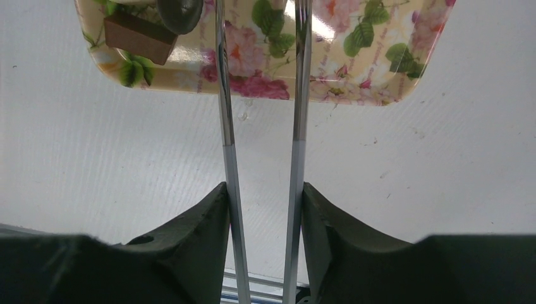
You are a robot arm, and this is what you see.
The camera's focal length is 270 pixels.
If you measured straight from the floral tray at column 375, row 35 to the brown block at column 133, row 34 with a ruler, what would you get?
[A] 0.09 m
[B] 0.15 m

B

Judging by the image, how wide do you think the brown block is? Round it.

0.02 m.

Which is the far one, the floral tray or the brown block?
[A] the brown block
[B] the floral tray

B

